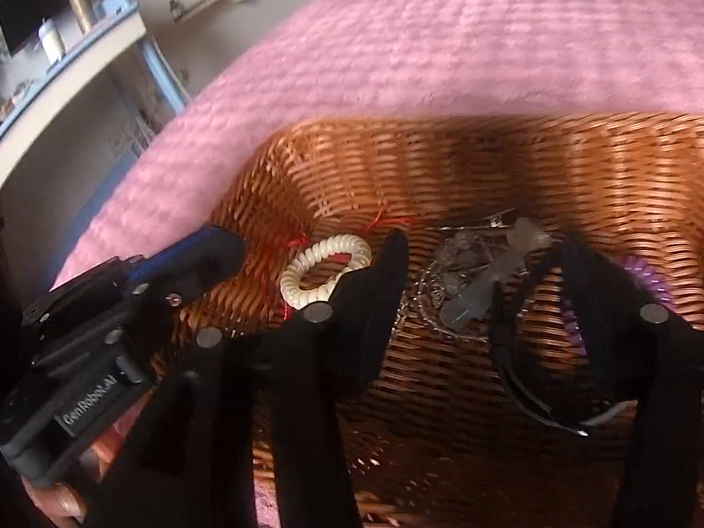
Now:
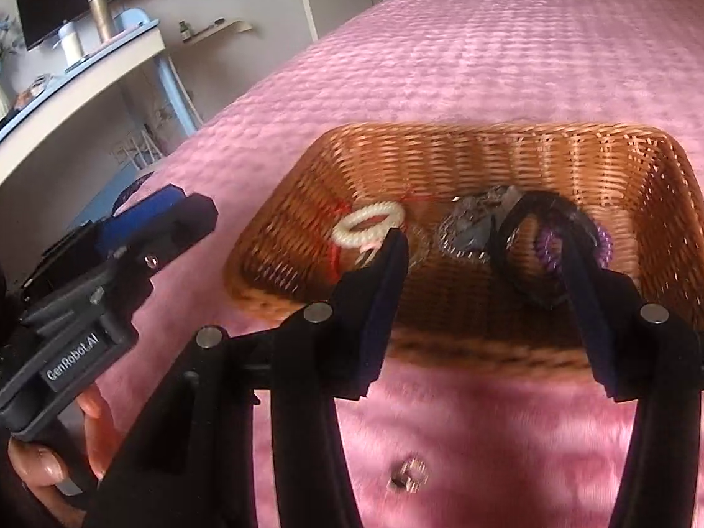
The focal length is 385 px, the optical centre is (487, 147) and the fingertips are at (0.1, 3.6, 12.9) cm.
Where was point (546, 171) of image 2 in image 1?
[576, 186]
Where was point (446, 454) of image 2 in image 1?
out of view
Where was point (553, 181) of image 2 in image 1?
[585, 201]
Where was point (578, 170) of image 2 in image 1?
[621, 185]
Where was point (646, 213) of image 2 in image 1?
out of view
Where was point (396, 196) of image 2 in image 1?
[368, 219]
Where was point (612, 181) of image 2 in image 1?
[669, 198]
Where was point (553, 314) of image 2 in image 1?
[587, 441]
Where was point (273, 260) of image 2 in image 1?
[208, 325]
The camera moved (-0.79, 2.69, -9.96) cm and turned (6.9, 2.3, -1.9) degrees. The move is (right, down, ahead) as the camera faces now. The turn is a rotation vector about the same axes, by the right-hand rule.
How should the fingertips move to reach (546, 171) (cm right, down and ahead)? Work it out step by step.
Same point in image 1: (576, 186)
Lens distortion: small
Corrected for the turn = (576, 186) rotated by (-6.9, -2.3, 1.9) degrees = (559, 236)
Parallax in y = 236 − 171 = 65 px
Pixels from centre = 236 − 147 = 89 px
Depth = (focal length × move down − pixels from centre × move ahead) / parallax = (385 × 2.69 − 89 × (-9.96)) / 65 = (1035.65 − (-886.44)) / 65 = 1922.09 / 65 = 29.6 cm
Right of the camera = (x − centre x) × depth / focal length = (546 − 487) × 29.6 / 385 = 4.5 cm
Down from the camera = (y − centre y) × depth / focal length = (171 − 147) × 29.6 / 385 = 1.8 cm
From the fingertips = (right, down, depth) − fingertips = (4.5, 1.8, 29.6) − (0.1, 3.6, 12.9) = (4.4, -1.8, 16.7) cm
Would closing now pinch that exact spot? no
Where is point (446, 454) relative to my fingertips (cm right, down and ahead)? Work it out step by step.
Same point in image 1: out of view, so can't triangulate
Depth ≈ 15.2 cm
Right of the camera ≈ -2.2 cm
Down from the camera ≈ 16.1 cm
From the fingertips = (right, down, depth) − fingertips = (-2.2, 16.1, 15.2) − (0.1, 3.6, 12.9) = (-2.3, 12.5, 2.3) cm
Would closing now pinch that exact spot? no
